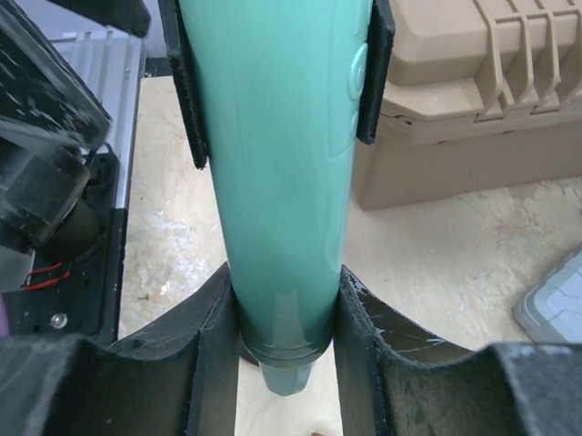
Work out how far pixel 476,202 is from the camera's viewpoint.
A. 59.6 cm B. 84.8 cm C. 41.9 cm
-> C
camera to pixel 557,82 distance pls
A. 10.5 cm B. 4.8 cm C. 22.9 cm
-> C
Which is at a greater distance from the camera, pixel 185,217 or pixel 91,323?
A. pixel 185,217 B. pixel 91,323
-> A
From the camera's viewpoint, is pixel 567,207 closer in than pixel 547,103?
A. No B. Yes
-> A
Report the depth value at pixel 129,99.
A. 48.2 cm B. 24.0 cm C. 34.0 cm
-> A
